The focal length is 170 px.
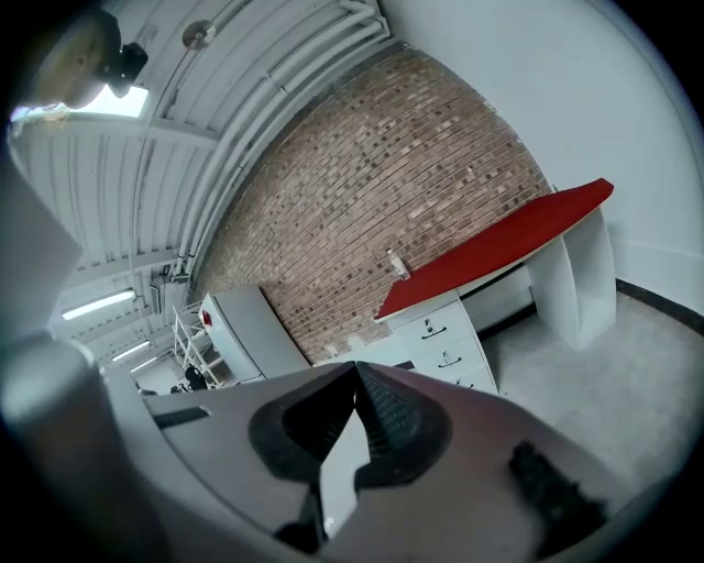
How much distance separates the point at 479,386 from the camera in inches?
25.65

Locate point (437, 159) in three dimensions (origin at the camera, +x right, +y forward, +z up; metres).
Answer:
(0.556, 0.920, 0.836)

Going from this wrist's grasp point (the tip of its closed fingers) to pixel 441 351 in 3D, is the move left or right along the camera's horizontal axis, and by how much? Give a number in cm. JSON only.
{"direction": "right", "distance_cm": 40.1}

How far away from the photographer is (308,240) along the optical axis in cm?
140.5

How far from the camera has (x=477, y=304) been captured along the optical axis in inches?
36.90

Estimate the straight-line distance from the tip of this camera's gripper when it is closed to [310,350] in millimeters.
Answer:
1868

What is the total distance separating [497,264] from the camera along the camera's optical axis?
45.8 centimetres

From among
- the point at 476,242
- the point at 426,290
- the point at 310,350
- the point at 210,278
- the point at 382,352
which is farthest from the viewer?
the point at 210,278

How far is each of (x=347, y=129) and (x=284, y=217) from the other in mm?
939

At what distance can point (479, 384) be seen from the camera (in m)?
0.649

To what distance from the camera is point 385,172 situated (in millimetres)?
1058

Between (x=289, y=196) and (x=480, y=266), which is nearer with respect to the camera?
(x=480, y=266)

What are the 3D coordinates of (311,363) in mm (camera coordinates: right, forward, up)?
(-519, 1807, -962)

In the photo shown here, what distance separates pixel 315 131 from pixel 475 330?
2083 millimetres

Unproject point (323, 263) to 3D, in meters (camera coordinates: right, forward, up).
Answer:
(-0.276, 1.413, 0.160)

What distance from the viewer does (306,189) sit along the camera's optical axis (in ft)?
4.236

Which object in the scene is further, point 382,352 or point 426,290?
point 382,352

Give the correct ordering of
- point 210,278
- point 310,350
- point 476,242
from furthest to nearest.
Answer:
point 210,278
point 310,350
point 476,242

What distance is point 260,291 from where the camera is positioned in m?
1.724

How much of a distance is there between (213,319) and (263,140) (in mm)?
1787

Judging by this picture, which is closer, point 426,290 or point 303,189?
point 426,290

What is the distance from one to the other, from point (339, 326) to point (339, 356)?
37.6 cm

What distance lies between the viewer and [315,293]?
1.527 m

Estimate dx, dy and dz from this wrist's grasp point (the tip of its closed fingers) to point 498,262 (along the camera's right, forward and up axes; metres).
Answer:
(0.497, 0.359, 0.120)

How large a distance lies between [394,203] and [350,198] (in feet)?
1.116

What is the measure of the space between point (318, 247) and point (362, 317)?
0.711 meters

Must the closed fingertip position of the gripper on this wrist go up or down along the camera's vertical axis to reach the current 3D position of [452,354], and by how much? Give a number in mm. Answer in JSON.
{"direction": "down", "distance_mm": 283}
